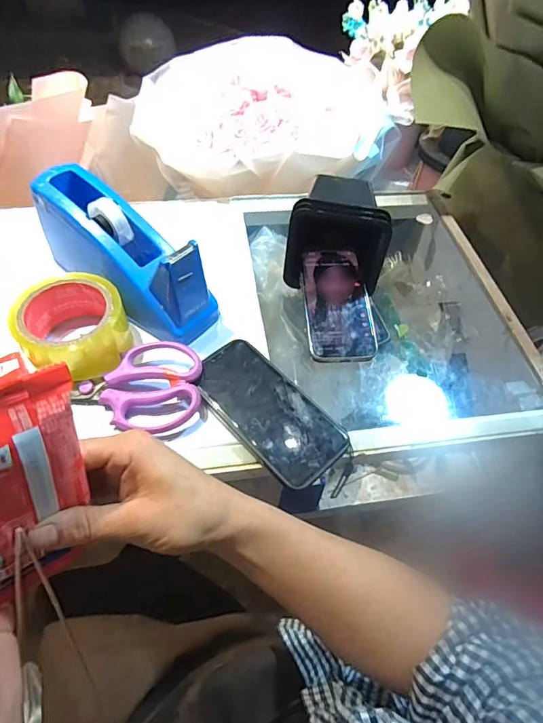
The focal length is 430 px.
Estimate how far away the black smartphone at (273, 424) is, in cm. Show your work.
Opposite edges: (210, 355), (327, 472)
Actual size parallel to the image plane ≈ 15.7 cm
Size in the image = sqrt((327 - 210)^2 + (472 - 355)^2) = 165 px
Depth = focal length * actual size / size in the image = 430 * 15.7 / 165 = 40.9 cm
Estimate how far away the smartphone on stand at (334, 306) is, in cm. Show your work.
Opposite edges: (330, 250), (343, 362)
Actual size parallel to the image plane ≈ 12.5 cm
Size in the image = sqrt((343 - 330)^2 + (362 - 250)^2) = 113 px
Depth = focal length * actual size / size in the image = 430 * 12.5 / 113 = 47.6 cm
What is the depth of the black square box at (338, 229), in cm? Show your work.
Opposite edges: (368, 183), (369, 296)
Actual size parallel to the image plane ≈ 13.4 cm
Size in the image = sqrt((369 - 368)^2 + (296 - 183)^2) = 113 px
Depth = focal length * actual size / size in the image = 430 * 13.4 / 113 = 51.0 cm
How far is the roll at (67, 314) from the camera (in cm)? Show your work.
Opposite edges: (8, 327), (131, 327)
Actual size parallel to the image plane ≈ 12.3 cm
Size in the image = 131 - 8 = 123 px
Depth = focal length * actual size / size in the image = 430 * 12.3 / 123 = 43.0 cm
